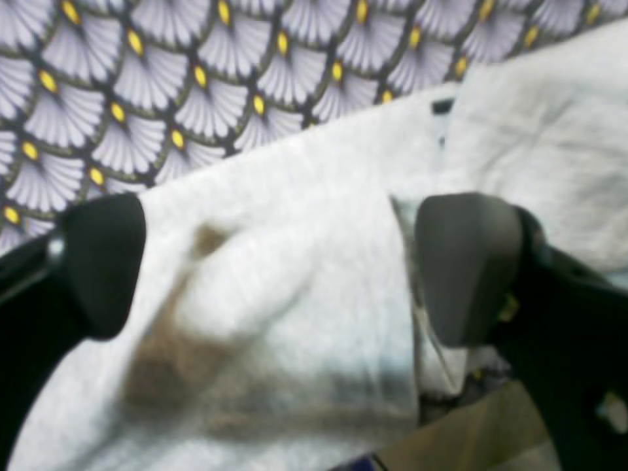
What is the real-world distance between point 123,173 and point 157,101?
0.034m

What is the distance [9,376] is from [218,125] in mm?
122

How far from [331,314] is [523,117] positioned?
0.111 metres

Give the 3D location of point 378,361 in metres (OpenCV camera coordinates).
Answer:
(0.025, 0.050, 0.143)

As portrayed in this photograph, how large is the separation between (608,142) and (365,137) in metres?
0.104

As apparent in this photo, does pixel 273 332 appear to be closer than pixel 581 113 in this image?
Yes

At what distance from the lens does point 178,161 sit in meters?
0.150

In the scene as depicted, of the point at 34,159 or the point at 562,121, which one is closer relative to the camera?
the point at 34,159

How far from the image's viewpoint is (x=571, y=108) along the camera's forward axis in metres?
0.157

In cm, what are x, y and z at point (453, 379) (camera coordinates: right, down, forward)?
(6.0, 6.2, 15.8)

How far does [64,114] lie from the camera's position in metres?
0.136

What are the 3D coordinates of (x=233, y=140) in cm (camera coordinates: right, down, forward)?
(-3.6, -4.2, 15.6)

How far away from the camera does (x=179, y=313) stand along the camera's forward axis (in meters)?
0.121

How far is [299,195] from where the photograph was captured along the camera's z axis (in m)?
0.155

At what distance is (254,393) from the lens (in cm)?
13.9

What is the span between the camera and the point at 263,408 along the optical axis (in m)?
0.146

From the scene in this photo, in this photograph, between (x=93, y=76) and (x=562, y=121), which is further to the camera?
(x=562, y=121)

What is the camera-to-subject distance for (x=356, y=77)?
165mm

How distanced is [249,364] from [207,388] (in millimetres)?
18

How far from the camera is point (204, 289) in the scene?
0.121 metres

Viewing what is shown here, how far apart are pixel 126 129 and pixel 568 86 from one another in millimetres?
184
